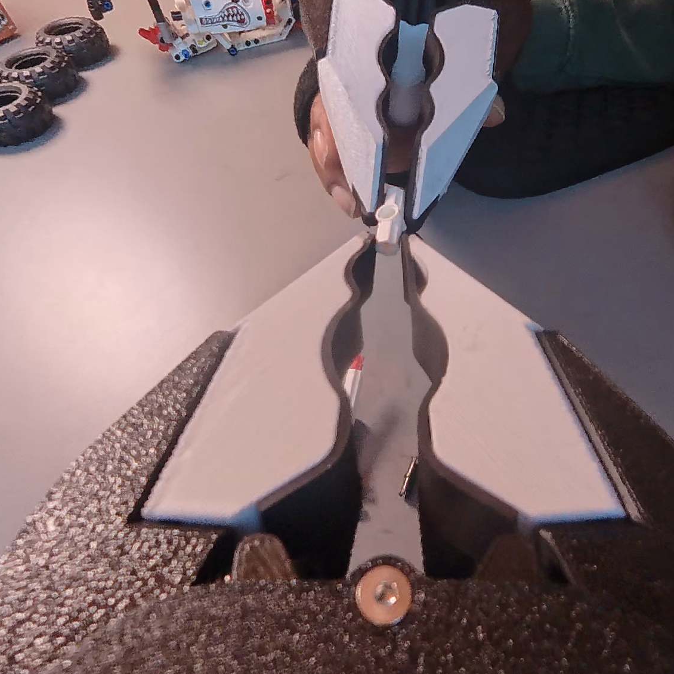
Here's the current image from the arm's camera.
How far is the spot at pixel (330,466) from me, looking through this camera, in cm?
About 7.3 cm.

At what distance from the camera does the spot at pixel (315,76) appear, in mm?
About 200 mm.

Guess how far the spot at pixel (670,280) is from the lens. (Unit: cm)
About 23.1 cm.

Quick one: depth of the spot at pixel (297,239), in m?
About 0.286 m.

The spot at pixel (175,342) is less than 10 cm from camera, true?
Nope.

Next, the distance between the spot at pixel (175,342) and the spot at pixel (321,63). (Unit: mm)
About 154 mm.

